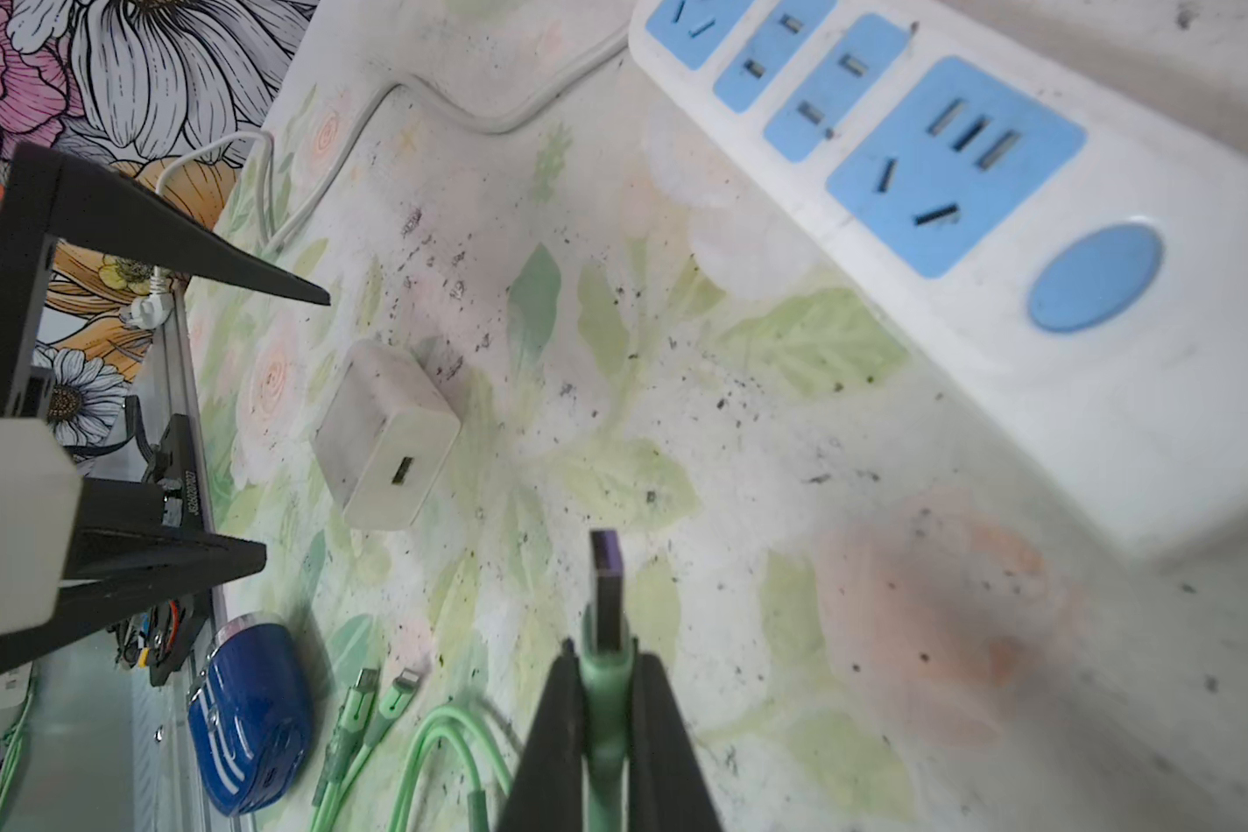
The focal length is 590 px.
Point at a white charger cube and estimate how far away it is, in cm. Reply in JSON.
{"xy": [387, 432], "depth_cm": 22.6}
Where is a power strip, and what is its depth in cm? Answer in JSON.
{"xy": [1193, 333], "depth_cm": 9.1}
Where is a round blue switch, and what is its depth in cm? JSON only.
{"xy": [1099, 274], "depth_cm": 10.0}
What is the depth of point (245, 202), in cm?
54.0
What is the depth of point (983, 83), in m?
0.120
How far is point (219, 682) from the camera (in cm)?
26.0
